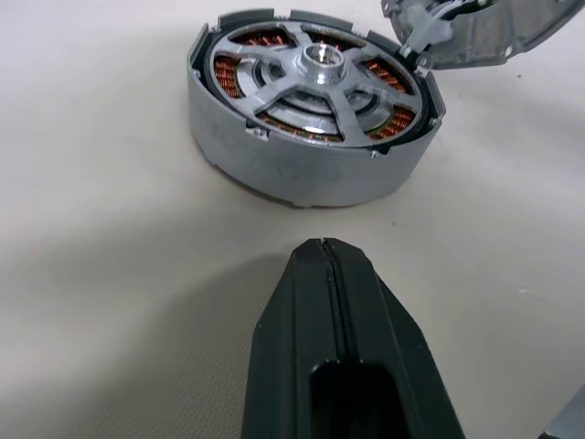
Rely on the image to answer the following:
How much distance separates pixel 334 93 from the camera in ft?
0.410

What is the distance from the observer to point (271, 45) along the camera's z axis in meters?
0.141

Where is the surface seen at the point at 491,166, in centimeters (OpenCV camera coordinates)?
(8.6, -2.3, 15.5)

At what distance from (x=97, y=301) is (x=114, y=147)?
0.058 metres

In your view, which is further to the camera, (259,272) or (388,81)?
(388,81)

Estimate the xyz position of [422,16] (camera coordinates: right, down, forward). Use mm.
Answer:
(48, -75, 132)

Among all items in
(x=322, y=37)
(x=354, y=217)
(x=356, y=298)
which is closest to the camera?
(x=356, y=298)

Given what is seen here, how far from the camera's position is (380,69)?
0.143 meters

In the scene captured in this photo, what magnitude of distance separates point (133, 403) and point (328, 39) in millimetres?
148

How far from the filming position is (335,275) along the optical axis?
7.0 centimetres

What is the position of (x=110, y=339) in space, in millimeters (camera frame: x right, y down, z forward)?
(-42, 28, 84)

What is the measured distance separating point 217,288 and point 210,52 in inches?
3.49

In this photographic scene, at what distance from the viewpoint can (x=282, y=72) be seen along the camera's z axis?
5.18 inches

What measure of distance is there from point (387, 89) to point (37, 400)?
5.41 inches

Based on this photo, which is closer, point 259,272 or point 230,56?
point 259,272

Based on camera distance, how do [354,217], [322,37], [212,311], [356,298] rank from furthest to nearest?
[322,37]
[354,217]
[212,311]
[356,298]

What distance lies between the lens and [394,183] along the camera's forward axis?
0.420 ft

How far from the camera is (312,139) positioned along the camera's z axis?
11.4 cm

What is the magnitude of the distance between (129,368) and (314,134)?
8.3cm

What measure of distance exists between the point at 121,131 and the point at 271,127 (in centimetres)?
5.8

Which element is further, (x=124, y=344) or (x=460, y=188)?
(x=460, y=188)

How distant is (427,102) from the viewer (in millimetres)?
140

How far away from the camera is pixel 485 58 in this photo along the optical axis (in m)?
0.128
